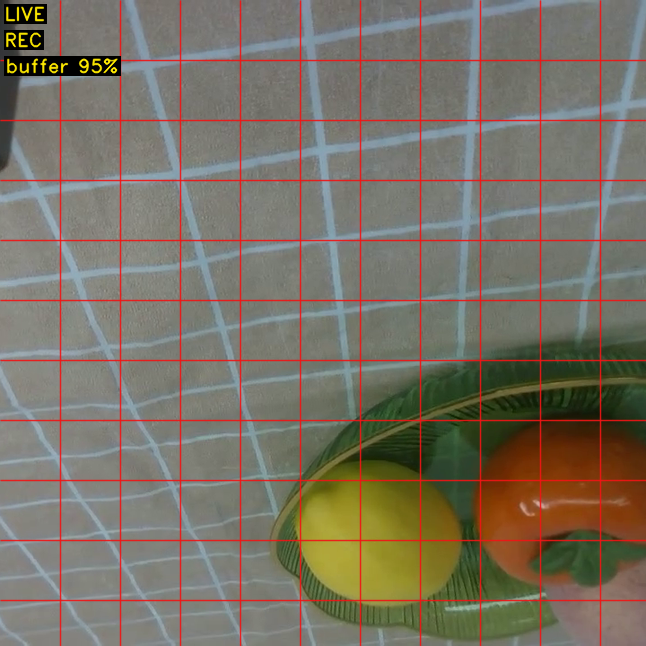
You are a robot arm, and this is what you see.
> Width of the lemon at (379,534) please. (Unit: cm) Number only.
7.5
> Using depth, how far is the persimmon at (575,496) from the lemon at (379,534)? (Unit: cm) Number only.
8.3
